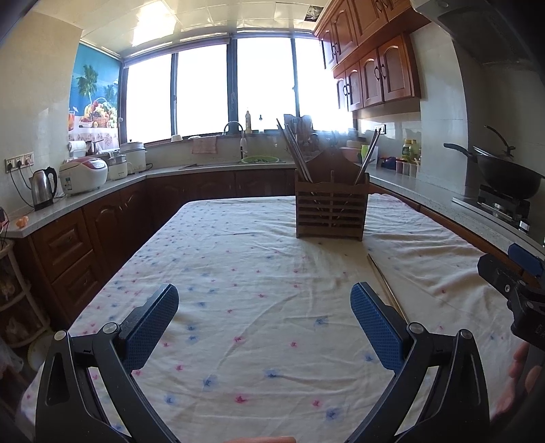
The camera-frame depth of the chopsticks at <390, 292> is 24.0 centimeters.
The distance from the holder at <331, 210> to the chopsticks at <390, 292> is 20.0 centimeters.
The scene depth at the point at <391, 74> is 84.9 centimeters.
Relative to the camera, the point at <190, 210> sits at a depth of 63.3 centimeters.
